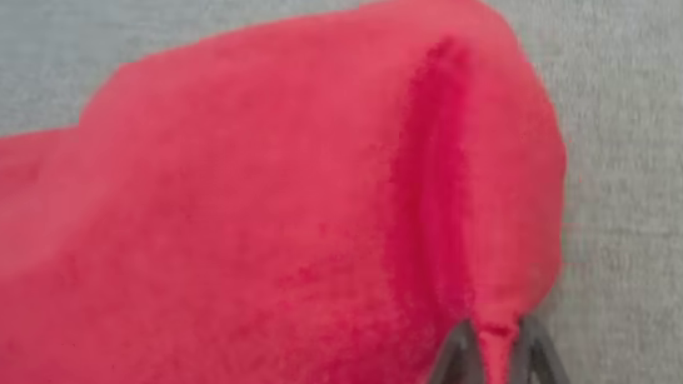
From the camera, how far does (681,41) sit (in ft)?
0.486

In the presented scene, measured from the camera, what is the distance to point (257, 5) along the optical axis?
0.202m

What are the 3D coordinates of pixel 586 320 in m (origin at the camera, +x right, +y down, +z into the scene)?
(0.045, 0.024, 0.108)

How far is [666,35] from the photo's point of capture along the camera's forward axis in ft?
0.494

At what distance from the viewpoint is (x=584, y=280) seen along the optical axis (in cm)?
11.3

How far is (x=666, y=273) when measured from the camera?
4.29 inches

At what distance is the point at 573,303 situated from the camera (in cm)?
11.1

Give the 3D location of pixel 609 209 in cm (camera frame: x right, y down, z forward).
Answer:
(5.6, 0.3, 12.2)

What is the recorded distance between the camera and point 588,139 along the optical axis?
135 millimetres

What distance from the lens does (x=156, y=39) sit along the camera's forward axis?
0.662 feet

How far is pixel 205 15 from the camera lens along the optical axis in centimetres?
20.4
